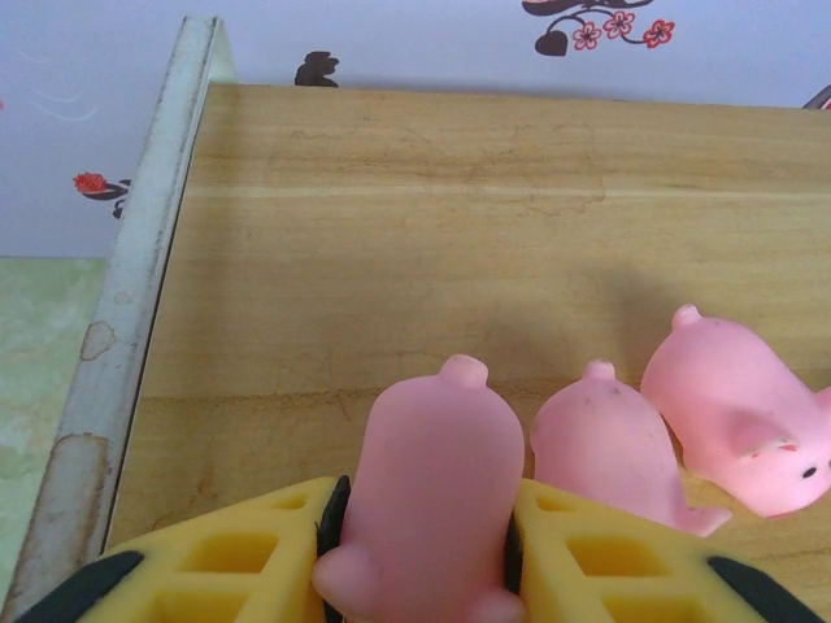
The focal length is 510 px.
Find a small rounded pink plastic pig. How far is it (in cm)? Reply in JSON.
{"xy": [751, 428], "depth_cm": 10.8}
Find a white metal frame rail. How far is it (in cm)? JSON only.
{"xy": [68, 532], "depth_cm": 8.4}
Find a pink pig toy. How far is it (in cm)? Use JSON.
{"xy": [601, 444], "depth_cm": 10.3}
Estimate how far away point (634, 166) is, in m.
0.187
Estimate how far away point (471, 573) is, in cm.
7.5
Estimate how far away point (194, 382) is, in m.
0.127
